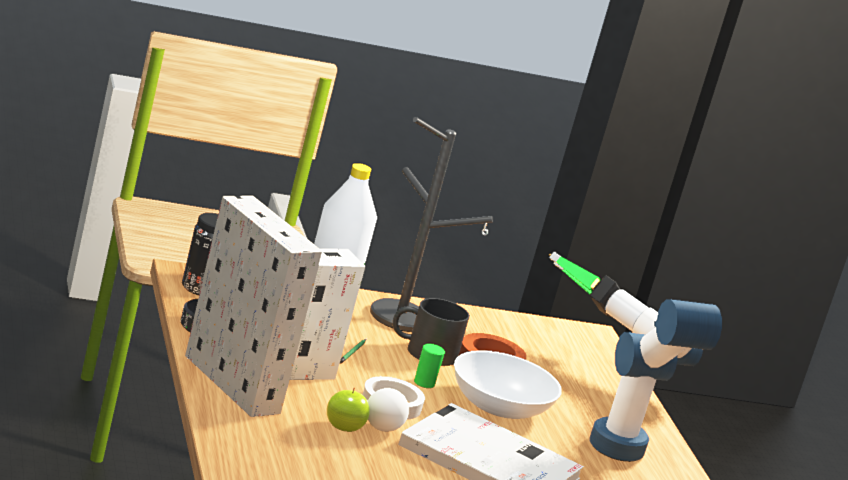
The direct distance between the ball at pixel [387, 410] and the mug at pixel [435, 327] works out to 32cm.
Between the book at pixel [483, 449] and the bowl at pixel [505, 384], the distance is 28cm.
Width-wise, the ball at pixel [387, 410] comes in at 6cm.
